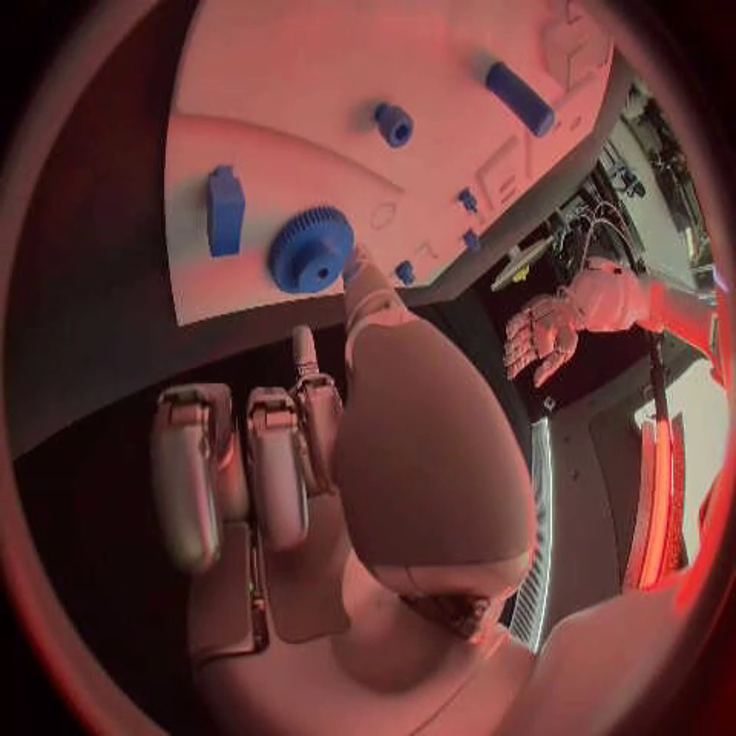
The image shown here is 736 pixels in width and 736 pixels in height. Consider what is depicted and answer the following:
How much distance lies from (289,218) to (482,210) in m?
0.25

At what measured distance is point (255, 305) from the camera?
15.0cm

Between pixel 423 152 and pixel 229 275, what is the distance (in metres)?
0.14

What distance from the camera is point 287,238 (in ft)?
0.35

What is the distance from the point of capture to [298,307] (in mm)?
207

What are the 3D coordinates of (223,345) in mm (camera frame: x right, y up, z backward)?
(-135, 17, -174)

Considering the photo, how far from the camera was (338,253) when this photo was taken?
12.7 cm

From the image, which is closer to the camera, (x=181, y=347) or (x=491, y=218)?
(x=181, y=347)

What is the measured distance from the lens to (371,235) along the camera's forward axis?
0.529ft

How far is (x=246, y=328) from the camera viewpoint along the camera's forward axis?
18.0 cm

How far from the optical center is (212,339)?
156mm

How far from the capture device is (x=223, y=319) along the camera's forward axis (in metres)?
0.15

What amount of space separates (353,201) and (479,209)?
0.626 feet

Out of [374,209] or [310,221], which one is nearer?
[310,221]

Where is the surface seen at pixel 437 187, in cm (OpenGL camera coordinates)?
(6.5, 12.3, -14.4)

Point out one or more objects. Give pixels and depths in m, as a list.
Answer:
- small blue upright block (224, 210): 0.055 m

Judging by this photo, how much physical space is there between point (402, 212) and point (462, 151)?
65 mm

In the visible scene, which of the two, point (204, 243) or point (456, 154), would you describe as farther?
point (456, 154)
